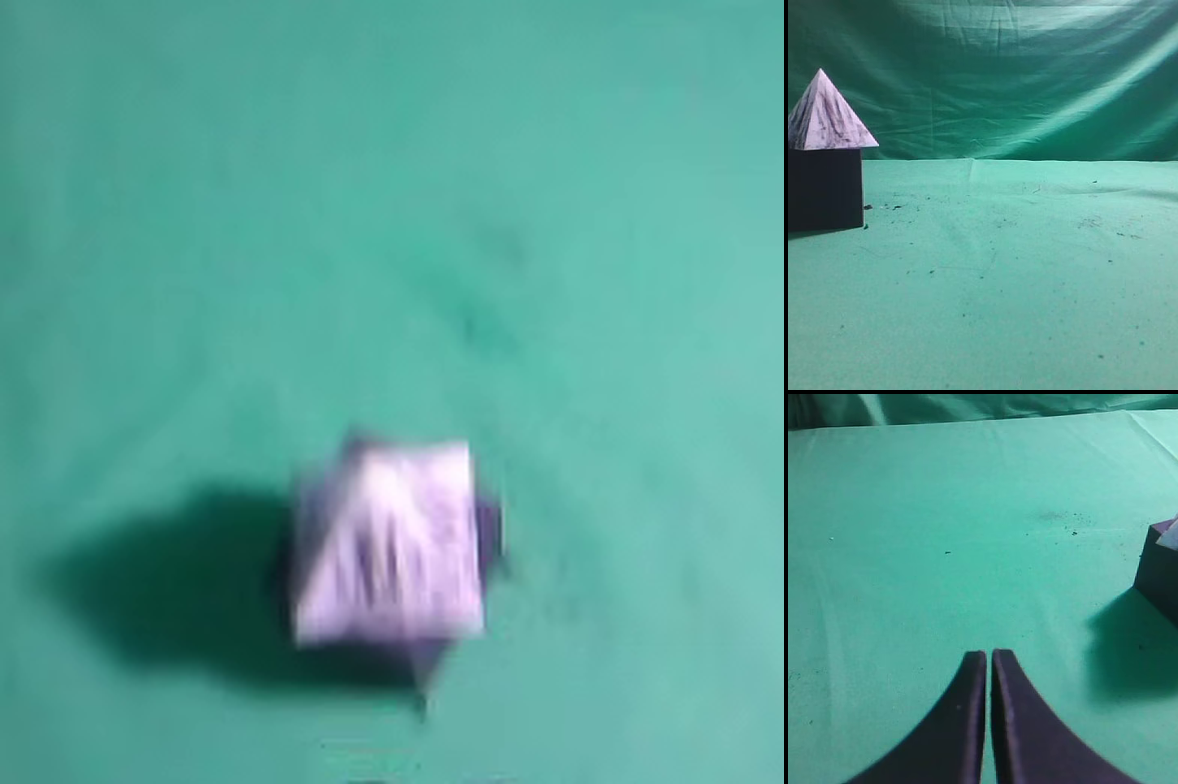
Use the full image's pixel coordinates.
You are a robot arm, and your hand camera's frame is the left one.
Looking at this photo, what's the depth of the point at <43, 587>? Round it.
around 55 cm
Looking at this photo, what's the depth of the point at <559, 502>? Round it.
around 55 cm
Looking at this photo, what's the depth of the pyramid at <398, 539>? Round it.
around 46 cm
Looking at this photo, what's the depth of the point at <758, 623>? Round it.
around 52 cm
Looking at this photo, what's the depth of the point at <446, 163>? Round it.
around 63 cm
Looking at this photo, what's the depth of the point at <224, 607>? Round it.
around 54 cm
